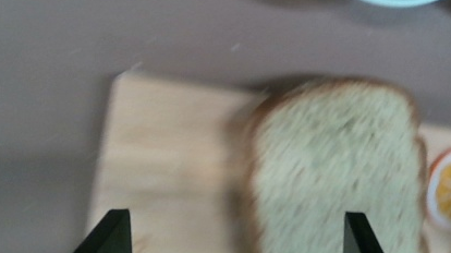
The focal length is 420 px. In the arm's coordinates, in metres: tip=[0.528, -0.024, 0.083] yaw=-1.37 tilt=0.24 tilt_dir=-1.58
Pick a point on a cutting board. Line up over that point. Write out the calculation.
Cutting board: at (170, 157)
Spot straight below the gripper: (216, 158)
Gap right in the image ≈ -0.025 m
Gap up in the image ≈ 0.003 m
Image right, in the arm's axes = (cos(yaw), sin(yaw)) = (cos(-1.37), sin(-1.37)) = (0.199, -0.980)
Image up, in the arm's axes = (-sin(yaw), cos(yaw)) = (0.980, 0.199)
Move = gap right × image right + gap up × image up = -0.025 × (0.199, -0.980) + 0.003 × (0.980, 0.199) = (-0.002, 0.025) m
New position = tip + move = (0.528, -0.024) + (-0.002, 0.025) = (0.526, 0.001) m
Length of the move = √((-0.002)² + 0.025²) = 0.025 m
Lined up already (within 0.02 m)? 0.025 ≥ 0.02, so no
